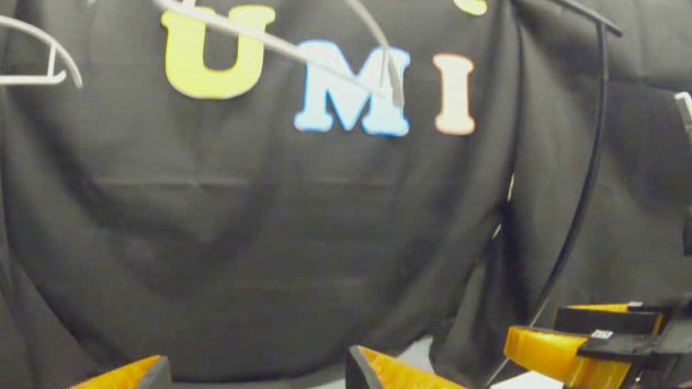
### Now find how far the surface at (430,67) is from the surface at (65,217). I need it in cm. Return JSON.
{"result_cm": 63.9}

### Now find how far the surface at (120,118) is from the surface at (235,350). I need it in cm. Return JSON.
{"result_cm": 51.2}

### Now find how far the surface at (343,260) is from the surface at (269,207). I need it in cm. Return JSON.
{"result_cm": 16.3}

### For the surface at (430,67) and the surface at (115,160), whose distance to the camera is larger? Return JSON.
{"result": "surface at (430,67)"}

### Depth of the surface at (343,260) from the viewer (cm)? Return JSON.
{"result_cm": 56.9}

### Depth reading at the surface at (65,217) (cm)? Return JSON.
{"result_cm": 41.0}

